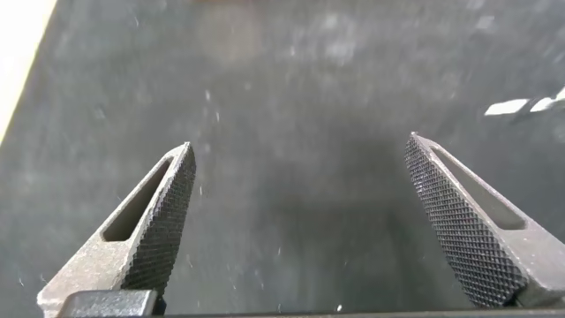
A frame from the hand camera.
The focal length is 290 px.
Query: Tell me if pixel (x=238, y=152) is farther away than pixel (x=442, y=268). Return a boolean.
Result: true
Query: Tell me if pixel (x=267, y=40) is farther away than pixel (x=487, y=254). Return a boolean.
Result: true
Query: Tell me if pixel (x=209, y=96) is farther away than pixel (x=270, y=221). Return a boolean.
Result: true
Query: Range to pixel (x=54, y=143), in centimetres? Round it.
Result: 27
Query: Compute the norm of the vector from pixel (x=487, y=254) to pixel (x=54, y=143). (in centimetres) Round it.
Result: 34
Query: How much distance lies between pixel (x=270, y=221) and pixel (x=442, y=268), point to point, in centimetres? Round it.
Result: 13
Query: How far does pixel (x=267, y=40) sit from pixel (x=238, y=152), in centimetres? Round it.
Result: 15
